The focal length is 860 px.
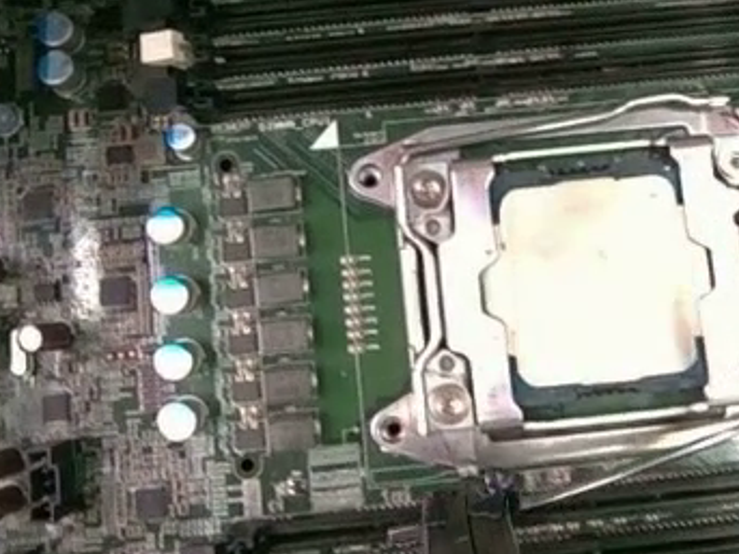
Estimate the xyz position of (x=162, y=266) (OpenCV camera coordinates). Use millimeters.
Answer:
(-46, -3, 195)

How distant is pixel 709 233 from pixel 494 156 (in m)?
0.05

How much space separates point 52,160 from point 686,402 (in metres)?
0.15

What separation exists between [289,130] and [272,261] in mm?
30

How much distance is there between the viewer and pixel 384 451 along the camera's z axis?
19.2 centimetres

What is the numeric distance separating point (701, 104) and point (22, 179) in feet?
0.51

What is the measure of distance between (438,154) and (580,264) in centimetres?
4.0

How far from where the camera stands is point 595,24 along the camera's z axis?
19.1 cm

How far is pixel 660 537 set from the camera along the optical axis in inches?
7.31

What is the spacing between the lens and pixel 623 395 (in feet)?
0.61

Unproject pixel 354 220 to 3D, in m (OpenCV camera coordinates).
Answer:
(-0.003, -0.013, 0.194)

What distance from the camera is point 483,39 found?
19.1cm

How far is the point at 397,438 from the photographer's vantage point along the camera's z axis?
0.19m

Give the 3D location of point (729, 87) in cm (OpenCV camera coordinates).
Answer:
(8.4, -4.4, 19.1)

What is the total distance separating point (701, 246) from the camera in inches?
7.25

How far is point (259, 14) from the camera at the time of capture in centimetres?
19.3

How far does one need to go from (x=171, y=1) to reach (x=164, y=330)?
2.85 inches

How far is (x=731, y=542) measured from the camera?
0.18 metres
